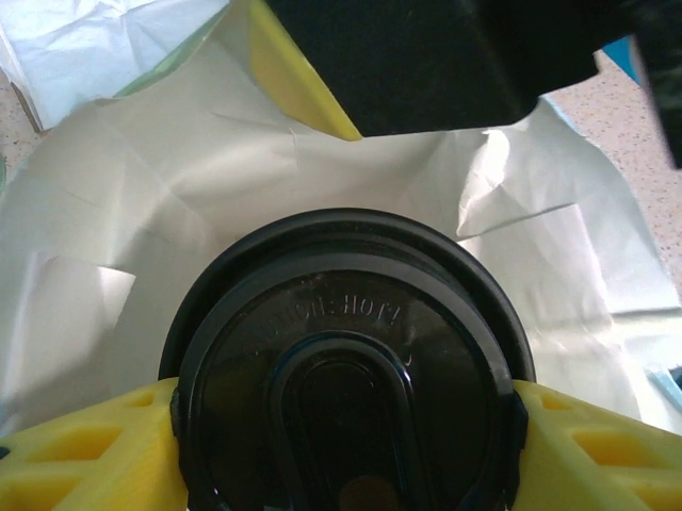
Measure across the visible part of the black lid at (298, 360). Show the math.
Real size ≈ 8.2 cm
Edges: (163, 360), (531, 360)
Apparent size = 531 - 163 = 368 px
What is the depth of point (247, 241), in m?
0.091
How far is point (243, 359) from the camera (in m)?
0.081
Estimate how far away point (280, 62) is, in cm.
8.7
